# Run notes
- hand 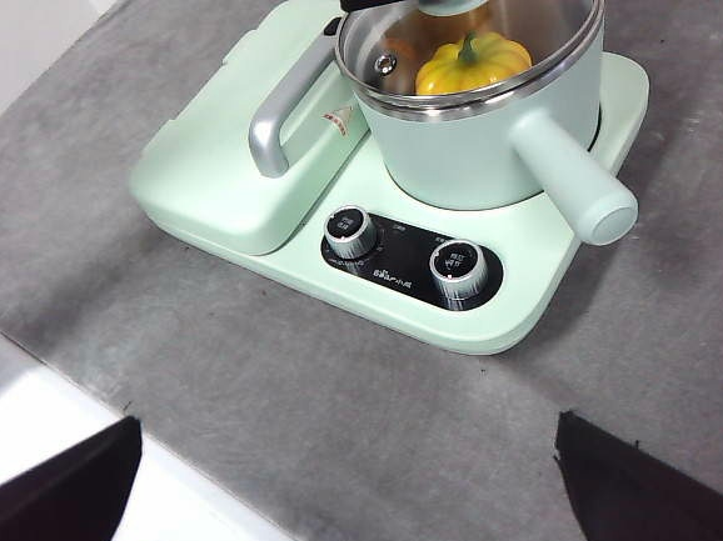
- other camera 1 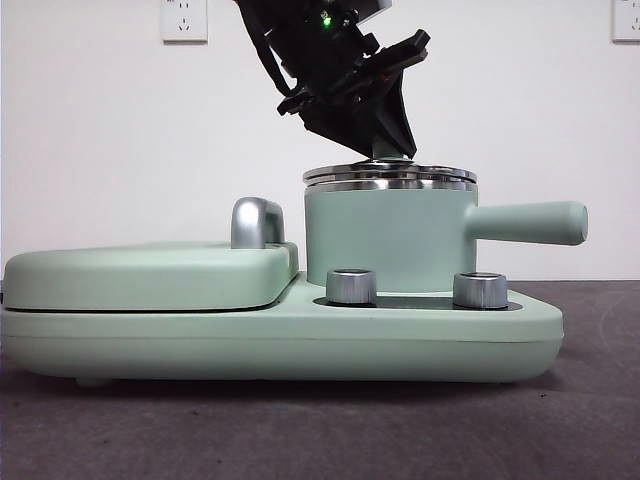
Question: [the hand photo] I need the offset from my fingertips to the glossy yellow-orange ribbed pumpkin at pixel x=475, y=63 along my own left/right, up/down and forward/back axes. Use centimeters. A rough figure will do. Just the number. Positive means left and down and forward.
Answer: (-8, -8, +30)

